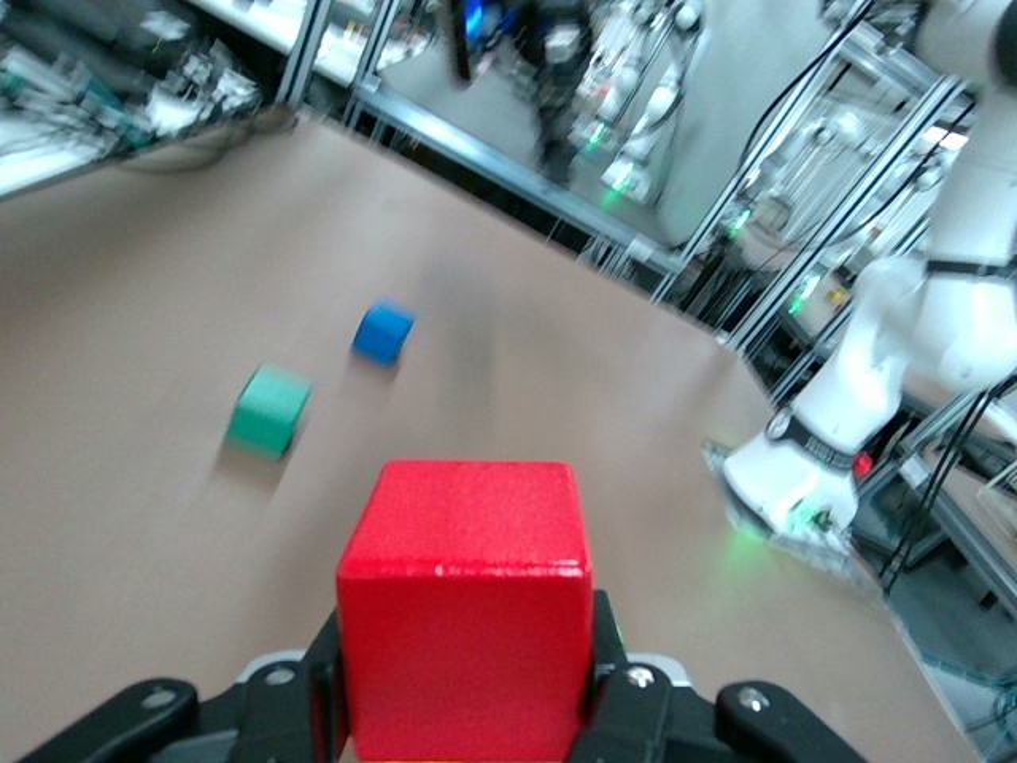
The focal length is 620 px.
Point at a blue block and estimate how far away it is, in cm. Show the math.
Position in the image: (386, 325)
Edge pixels: (370, 359), (395, 304)
Size in pixels = √((395 - 370)² + (359 - 304)²) = 60 px
Actual size ≈ 7.1 cm
Depth = focal length · actual size / size in pixels = 620 · 7.1 / 60 = 73.4 cm
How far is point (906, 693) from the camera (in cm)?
73.6
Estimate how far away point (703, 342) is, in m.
1.480
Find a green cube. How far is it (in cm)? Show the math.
Position in the image: (274, 398)
Edge pixels: (252, 451), (284, 371)
Size in pixels = √((284 - 252)² + (451 - 371)²) = 86 px
Actual size ≈ 7.4 cm
Depth = focal length · actual size / size in pixels = 620 · 7.4 / 86 = 53.3 cm
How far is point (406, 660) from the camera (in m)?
0.121
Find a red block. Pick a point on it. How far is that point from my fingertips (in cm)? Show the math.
Where the fingertips would meet: pixel (474, 621), depth ≈ 16.4 cm
Red block: pixel (464, 580), depth ≈ 11.7 cm
Ahead = object depth - fingertip depth = 11.7 - 16.4 = -4.7 cm
Right of the fingertips ≈ 0.1 cm
Down from the fingertips ≈ -2.6 cm
Straight-line distance = √(ahead² + right² + down²) = √((-4.7)² + 0.1² + (-2.6)²) = 5.4 cm
